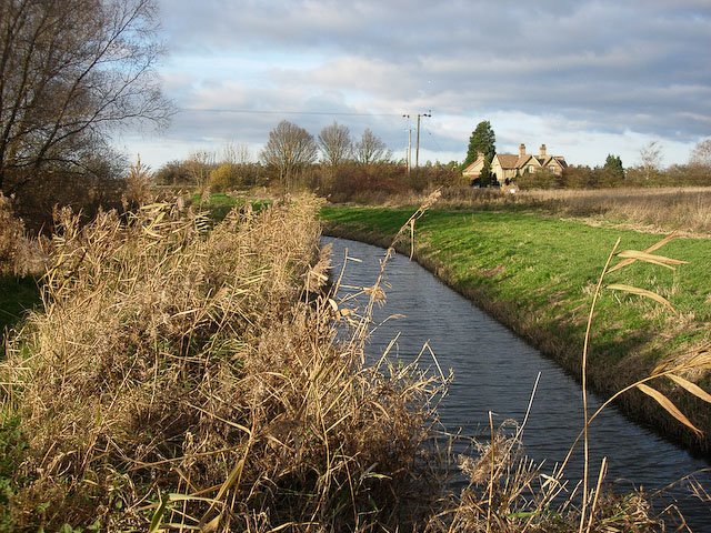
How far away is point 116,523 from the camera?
3098mm

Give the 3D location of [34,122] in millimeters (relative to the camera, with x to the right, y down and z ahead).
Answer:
(-7505, -3369, 15281)

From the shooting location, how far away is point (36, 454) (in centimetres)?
347

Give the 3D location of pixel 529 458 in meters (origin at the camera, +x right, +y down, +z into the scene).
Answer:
(1.56, 1.72, 5.86)

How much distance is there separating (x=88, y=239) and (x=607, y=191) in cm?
3734

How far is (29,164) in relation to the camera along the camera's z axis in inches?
615

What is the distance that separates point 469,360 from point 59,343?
6.02 m

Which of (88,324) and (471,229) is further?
(471,229)

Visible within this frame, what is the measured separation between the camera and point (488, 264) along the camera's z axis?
640 inches

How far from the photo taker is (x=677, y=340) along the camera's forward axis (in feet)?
26.7

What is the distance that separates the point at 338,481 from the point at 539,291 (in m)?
9.45

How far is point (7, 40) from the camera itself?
14.2 meters

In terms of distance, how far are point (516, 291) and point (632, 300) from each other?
3.05 m

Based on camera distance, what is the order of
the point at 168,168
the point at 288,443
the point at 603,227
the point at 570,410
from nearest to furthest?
the point at 288,443 → the point at 570,410 → the point at 603,227 → the point at 168,168

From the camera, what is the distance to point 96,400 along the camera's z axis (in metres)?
3.93

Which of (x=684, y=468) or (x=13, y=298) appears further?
(x=13, y=298)

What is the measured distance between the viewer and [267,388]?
350 cm

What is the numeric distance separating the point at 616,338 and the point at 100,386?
7.13 metres

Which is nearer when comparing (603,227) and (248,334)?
(248,334)

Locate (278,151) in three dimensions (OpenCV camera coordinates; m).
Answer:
(-6.17, -9.19, 52.16)

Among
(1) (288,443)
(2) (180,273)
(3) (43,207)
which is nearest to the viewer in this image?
(1) (288,443)

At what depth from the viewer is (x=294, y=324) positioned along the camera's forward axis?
13.8 feet

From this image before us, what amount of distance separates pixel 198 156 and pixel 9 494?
49.0 ft
